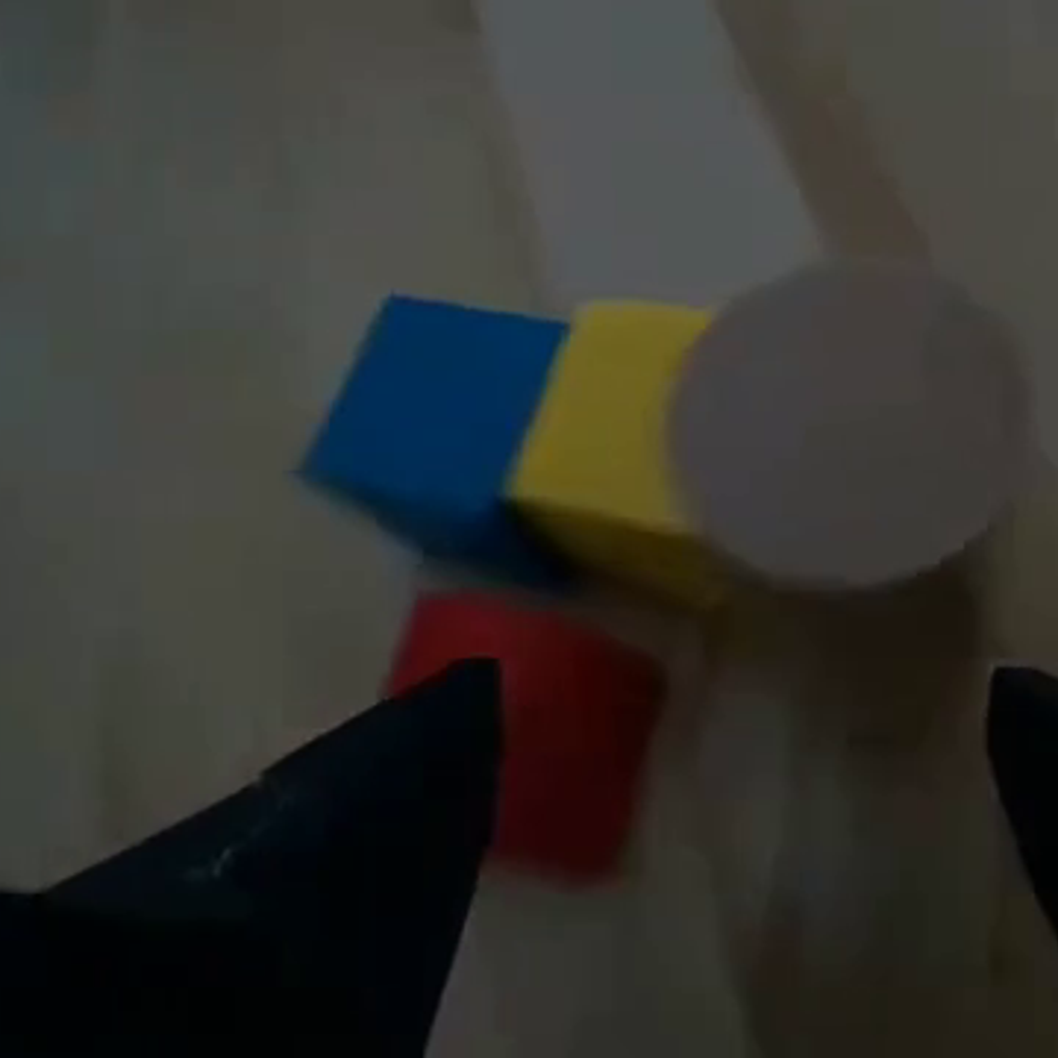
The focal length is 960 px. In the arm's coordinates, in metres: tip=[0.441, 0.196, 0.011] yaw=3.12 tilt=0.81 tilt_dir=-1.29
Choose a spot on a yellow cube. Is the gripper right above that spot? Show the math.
Yellow cube: at (589, 486)
Where the gripper would land: (795, 735)
Offset right in the image ≈ -0.018 m
Offset up in the image ≈ 0.025 m
Image right, in the arm's axes = (cos(yaw), sin(yaw)) = (cos(3.12), sin(3.12)) = (-1.000, 0.022)
Image up, in the arm's axes = (-sin(yaw), cos(yaw)) = (-0.022, -1.000)
Move = offset right × image right + offset up × image up = -0.018 × (-1.000, 0.022) + 0.025 × (-0.022, -1.000) = (0.017, -0.025) m
Goal = tip + move = (0.441, 0.196) + (0.017, -0.025) = (0.458, 0.171) m
Distance to move = √(0.017² + (-0.025)²) = 0.030 m
Lined up (within 0.02 m)? 0.030 ≥ 0.02, so no
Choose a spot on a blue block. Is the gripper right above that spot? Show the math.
Blue block: at (439, 398)
Where the gripper would land: (795, 735)
Offset right in the image ≈ -0.040 m
Offset up in the image ≈ 0.041 m
Image right, in the arm's axes = (cos(yaw), sin(yaw)) = (cos(3.12), sin(3.12)) = (-1.000, 0.022)
Image up, in the arm's axes = (-sin(yaw), cos(yaw)) = (-0.022, -1.000)
Move = offset right × image right + offset up × image up = -0.040 × (-1.000, 0.022) + 0.041 × (-0.022, -1.000) = (0.039, -0.042) m
Goal = tip + move = (0.441, 0.196) + (0.039, -0.042) = (0.480, 0.154) m
Distance to move = √(0.039² + (-0.042)²) = 0.057 m
Lined up (within 0.02 m)? 0.057 ≥ 0.02, so no
